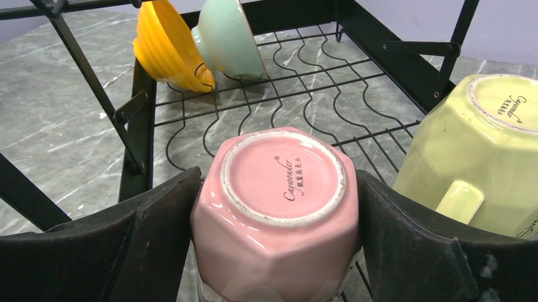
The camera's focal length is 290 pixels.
Question: Compared to the pale yellow mug at column 482, row 173, is the orange-yellow bowl at column 168, row 57 down or up on screen?
Answer: up

Question: to line up with the orange-yellow bowl at column 168, row 57, should the gripper go left or right?
Answer: left

Question: Taking the pale yellow mug at column 482, row 173 as reference, does the orange-yellow bowl at column 168, row 57 lie to the right or left of it in the picture?
Answer: left

Question: Toward which side of the frame must the pink mug at column 275, row 213 be moved to get to the pale yellow mug at column 482, row 173? Say left or right.
Answer: right

Question: As seen in the frame, should the orange-yellow bowl at column 168, row 57 be carried up or down to reach the pink mug at column 275, row 213?
Answer: down

Question: For the orange-yellow bowl at column 168, row 57 to reach the pale yellow mug at column 482, row 173, which depth direction relative to the camera is needed: farther or closer?
Answer: closer

